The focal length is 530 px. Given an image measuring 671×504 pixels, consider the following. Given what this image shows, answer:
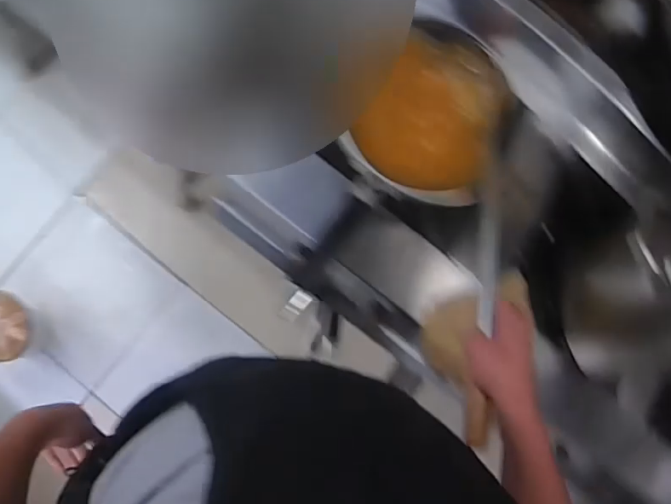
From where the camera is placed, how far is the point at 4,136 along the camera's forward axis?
4.473 feet

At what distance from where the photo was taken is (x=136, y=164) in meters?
1.39

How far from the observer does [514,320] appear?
57.5cm

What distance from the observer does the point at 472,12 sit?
84.0cm

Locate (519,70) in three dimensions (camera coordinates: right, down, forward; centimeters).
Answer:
(33.8, -31.0, 86.1)

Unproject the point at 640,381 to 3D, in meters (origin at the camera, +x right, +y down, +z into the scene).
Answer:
(0.527, 0.235, 0.772)

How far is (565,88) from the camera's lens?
2.777ft

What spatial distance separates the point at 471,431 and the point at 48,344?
1145mm

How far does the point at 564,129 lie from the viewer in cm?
84.5

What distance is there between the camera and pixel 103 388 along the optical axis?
125.4cm

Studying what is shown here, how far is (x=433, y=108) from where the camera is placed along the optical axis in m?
0.74

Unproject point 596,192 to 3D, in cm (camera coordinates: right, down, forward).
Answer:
(45.6, -8.7, 82.5)

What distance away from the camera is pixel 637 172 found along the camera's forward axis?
2.648 feet
